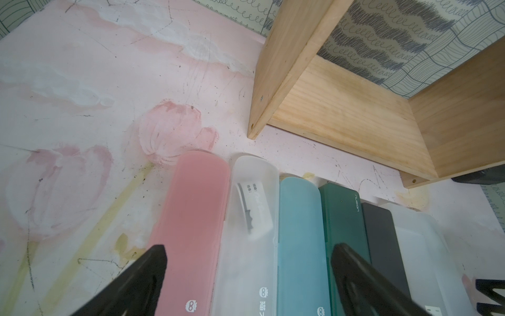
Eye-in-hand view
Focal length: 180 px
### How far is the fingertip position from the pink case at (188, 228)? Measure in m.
0.13 meters.

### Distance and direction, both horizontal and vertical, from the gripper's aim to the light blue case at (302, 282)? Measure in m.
Right 0.07 meters and down 0.15 meters.

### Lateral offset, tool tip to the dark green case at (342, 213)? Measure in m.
Right 0.15 meters.

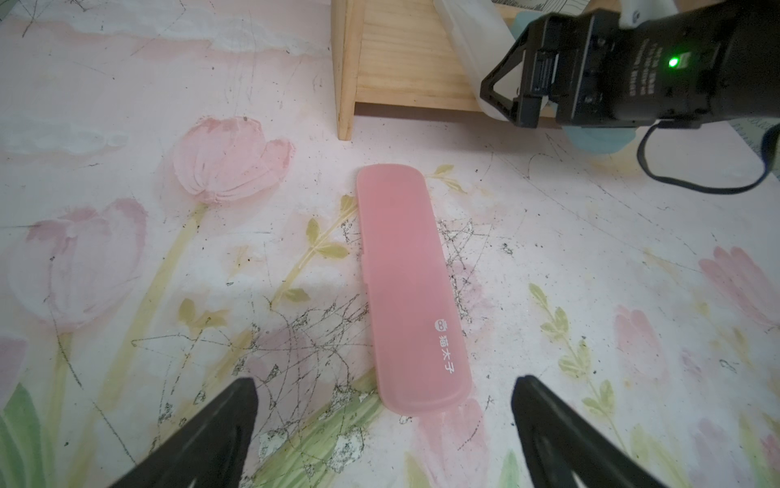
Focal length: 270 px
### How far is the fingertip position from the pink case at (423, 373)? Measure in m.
0.13 meters.

